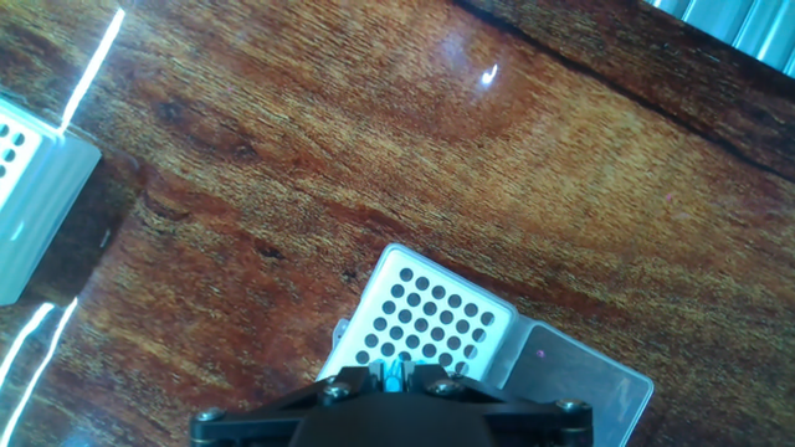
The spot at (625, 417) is 0.02 metres above the table.
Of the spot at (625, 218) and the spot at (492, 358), the spot at (625, 218) is lower.
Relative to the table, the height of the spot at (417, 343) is 0.06 metres.
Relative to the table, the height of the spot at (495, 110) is 0.00 metres.
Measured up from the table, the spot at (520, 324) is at 0.05 metres.
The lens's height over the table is 0.38 metres.
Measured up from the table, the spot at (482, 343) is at 0.06 metres.
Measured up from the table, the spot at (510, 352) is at 0.05 metres.
